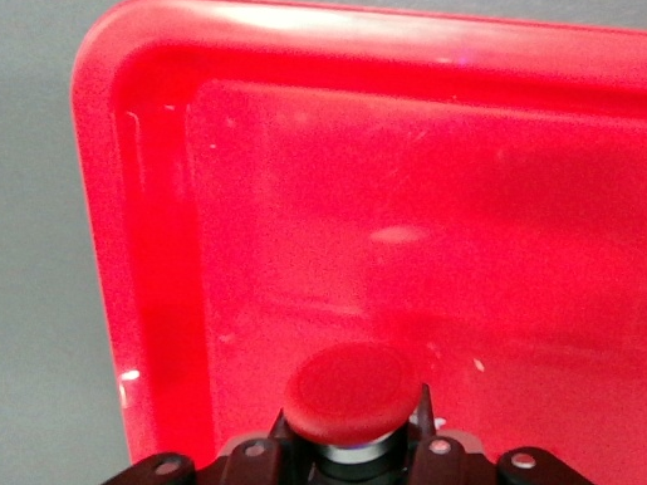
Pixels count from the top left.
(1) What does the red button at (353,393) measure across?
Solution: ~4cm
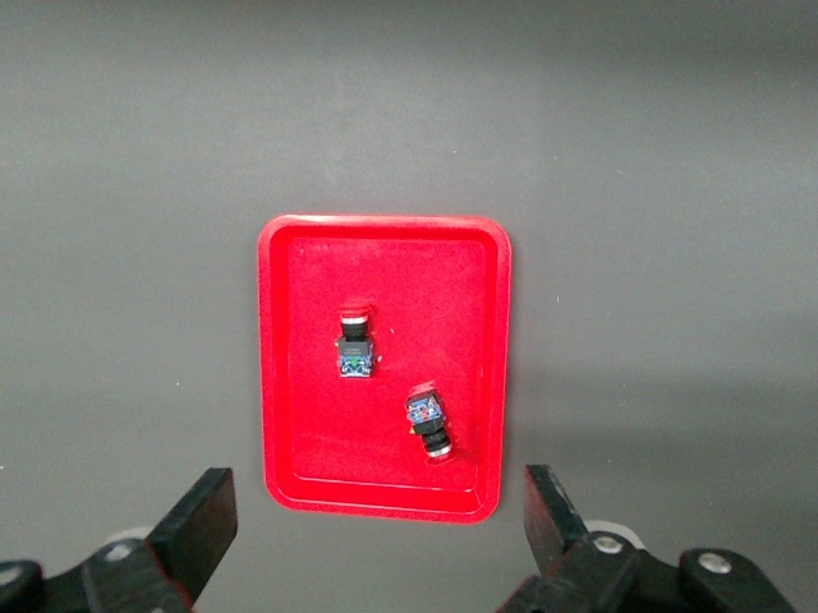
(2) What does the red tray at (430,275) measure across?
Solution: ~27cm
